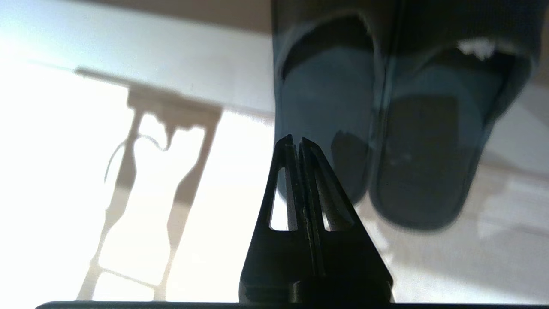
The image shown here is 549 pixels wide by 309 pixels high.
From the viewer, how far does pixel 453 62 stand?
0.660 feet

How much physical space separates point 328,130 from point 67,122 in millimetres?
350

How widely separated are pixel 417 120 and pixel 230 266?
0.26 m

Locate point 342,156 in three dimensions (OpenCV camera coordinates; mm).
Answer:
(51, 0, 213)

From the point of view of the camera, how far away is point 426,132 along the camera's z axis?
0.20 metres

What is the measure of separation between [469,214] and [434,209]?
0.15 meters

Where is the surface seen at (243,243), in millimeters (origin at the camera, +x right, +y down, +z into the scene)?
(-39, 107, 334)

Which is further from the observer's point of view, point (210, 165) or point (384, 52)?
point (210, 165)

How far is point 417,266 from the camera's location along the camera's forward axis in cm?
31.0

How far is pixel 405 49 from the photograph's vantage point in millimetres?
214

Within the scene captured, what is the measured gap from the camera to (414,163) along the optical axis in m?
0.20

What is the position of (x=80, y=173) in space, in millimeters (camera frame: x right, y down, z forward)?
(-257, 23, 361)

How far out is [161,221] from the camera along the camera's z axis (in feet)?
1.14

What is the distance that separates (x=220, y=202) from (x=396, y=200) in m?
0.21

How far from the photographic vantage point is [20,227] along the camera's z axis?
37.3 centimetres

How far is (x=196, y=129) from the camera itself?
34.1cm

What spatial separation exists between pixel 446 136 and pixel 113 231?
386 mm

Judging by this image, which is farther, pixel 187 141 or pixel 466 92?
pixel 187 141

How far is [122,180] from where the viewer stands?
0.35m

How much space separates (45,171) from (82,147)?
0.06m

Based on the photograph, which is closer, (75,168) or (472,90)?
(472,90)
